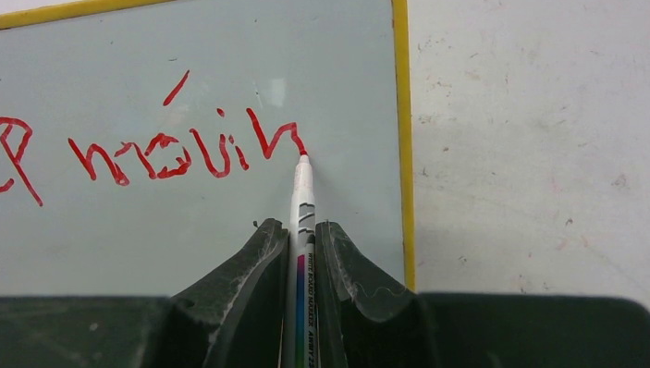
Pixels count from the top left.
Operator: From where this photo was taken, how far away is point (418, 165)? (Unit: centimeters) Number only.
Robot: 33.9
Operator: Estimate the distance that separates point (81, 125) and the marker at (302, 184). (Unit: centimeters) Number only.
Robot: 11.4
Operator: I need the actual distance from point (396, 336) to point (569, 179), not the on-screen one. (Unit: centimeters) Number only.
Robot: 33.2
